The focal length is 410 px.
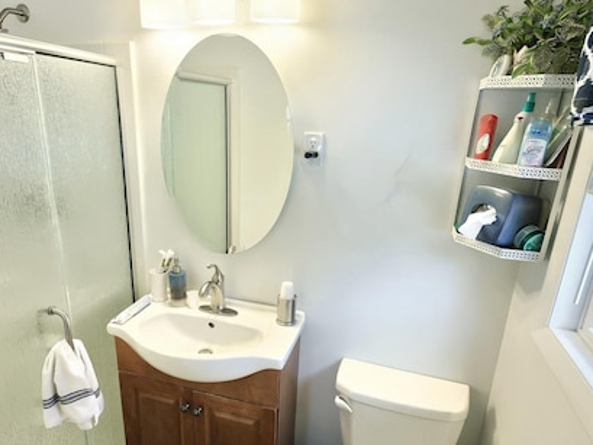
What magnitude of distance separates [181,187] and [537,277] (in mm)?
1256

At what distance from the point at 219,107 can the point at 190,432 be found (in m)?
1.22

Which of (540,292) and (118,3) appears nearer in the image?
(540,292)

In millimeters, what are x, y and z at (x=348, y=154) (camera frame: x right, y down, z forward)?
(170, -227, 1441)

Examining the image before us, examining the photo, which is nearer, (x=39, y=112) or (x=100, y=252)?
(x=39, y=112)

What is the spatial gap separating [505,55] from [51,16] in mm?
1582

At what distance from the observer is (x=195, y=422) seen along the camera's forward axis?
1415 mm

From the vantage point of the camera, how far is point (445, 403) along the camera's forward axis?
4.49 feet

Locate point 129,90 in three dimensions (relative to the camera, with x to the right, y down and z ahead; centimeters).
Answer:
(-66, -51, 158)

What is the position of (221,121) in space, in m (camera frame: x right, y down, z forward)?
(-0.29, -0.38, 1.55)

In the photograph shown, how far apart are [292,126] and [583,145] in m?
0.82

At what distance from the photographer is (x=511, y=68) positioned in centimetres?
117

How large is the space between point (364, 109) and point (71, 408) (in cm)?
136

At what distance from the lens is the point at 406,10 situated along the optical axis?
1313 millimetres

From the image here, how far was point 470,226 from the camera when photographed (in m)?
1.23

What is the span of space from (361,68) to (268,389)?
1089 mm

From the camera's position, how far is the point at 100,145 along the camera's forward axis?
1.54m

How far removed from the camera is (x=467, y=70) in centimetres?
131

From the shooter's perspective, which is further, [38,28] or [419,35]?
[38,28]

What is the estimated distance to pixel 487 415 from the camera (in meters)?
1.49

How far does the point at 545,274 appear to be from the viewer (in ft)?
3.85
